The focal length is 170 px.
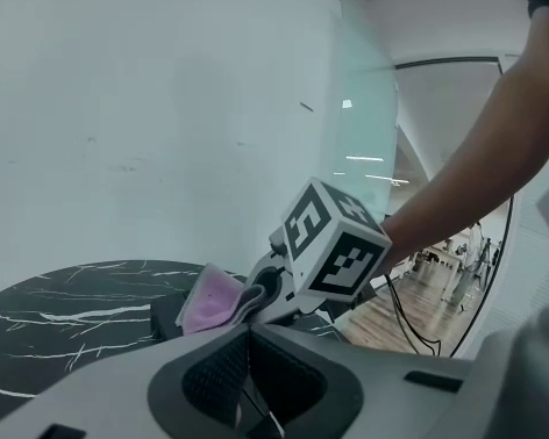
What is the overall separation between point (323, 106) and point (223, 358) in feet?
3.415

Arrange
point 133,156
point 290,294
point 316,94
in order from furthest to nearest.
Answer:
point 316,94 > point 133,156 > point 290,294

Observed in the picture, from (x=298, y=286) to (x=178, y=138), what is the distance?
57.9 centimetres

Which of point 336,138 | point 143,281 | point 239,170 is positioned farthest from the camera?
point 336,138

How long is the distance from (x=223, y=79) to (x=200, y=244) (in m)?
0.611

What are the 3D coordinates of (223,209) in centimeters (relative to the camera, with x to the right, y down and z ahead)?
(-18.7, -3.9, 63.6)

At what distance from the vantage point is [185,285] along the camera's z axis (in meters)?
0.386

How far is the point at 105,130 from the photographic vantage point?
351 millimetres

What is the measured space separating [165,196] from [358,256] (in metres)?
0.566

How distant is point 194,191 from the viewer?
1.832ft

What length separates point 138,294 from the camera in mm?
294

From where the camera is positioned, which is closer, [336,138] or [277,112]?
[277,112]

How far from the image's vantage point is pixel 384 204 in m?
1.379

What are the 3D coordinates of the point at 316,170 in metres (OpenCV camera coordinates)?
(0.216, -0.251, 0.888)

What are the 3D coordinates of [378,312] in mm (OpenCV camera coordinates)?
(1271, 1063, 1794)

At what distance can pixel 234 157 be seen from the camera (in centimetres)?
62.1

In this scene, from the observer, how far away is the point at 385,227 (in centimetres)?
17.6

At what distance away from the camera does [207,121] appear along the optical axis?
53.7 centimetres

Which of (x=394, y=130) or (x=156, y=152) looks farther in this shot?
(x=394, y=130)

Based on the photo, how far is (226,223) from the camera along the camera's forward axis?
0.651 m

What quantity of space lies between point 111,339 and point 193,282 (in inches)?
9.77

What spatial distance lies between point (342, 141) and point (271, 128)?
48.5 cm

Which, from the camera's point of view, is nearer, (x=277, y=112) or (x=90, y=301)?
(x=90, y=301)
